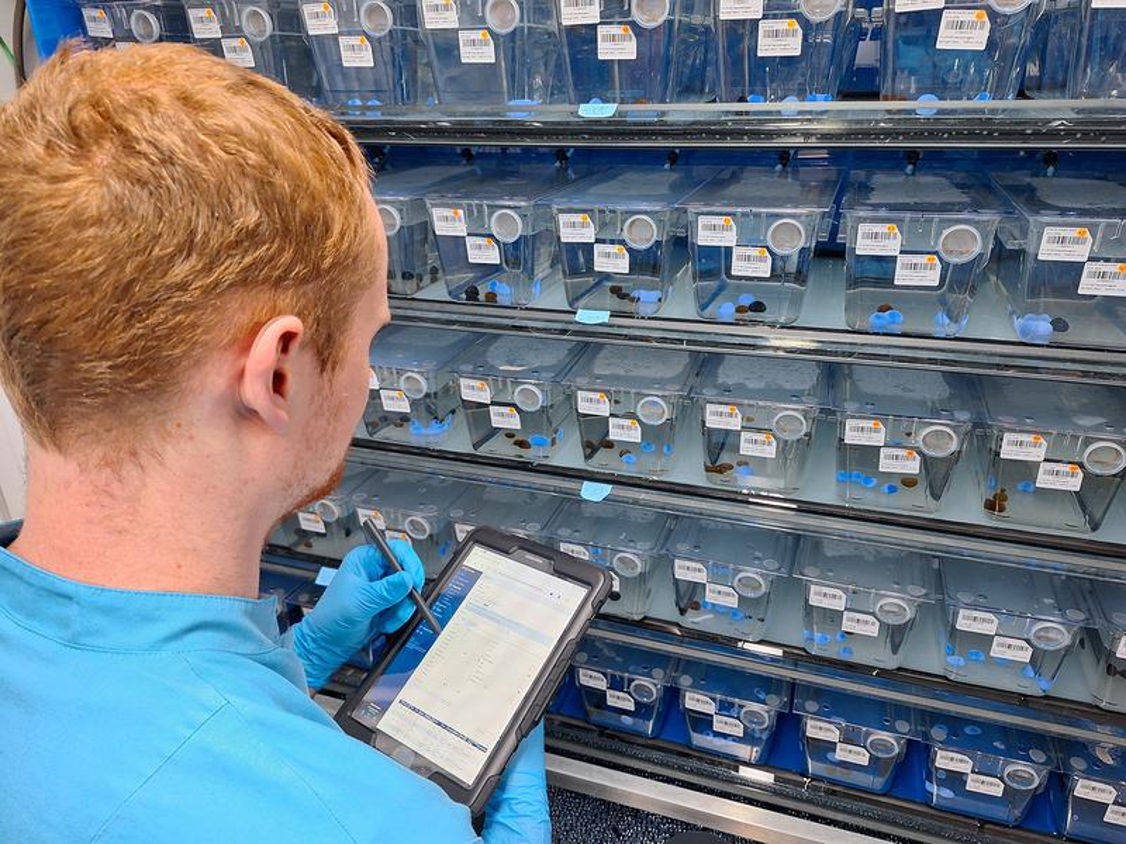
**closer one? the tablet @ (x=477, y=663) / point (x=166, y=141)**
Point (x=166, y=141)

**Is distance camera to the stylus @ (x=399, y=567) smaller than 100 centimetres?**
Yes

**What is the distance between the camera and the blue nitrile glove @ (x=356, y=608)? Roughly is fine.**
70 centimetres

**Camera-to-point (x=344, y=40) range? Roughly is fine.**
72 centimetres

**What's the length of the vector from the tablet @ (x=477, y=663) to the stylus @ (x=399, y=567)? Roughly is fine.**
10 centimetres

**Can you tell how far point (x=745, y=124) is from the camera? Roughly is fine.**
63 centimetres

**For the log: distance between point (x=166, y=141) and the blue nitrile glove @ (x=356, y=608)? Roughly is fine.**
41 centimetres

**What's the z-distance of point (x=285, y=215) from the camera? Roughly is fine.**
38 centimetres

